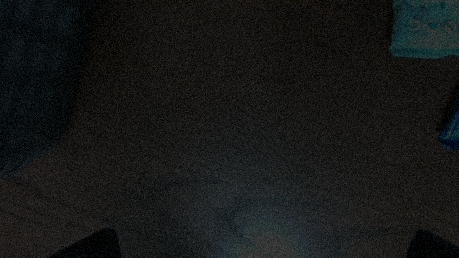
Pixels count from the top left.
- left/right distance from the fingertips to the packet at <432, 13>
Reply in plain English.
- 14.9 cm right or so.
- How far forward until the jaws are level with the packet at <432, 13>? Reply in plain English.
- 21.1 cm or so.
